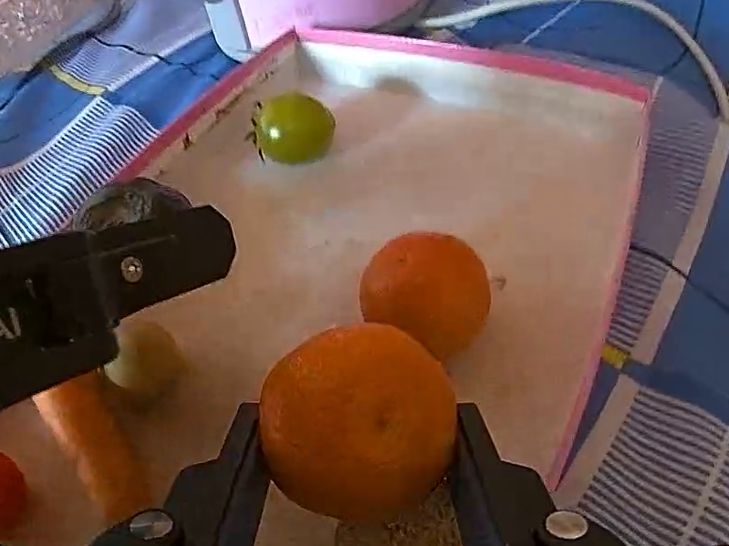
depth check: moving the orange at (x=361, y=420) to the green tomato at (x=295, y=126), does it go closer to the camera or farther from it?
Farther
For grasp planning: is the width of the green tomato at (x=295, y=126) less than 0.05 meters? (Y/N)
Y
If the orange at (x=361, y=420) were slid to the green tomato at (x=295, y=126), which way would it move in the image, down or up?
Up
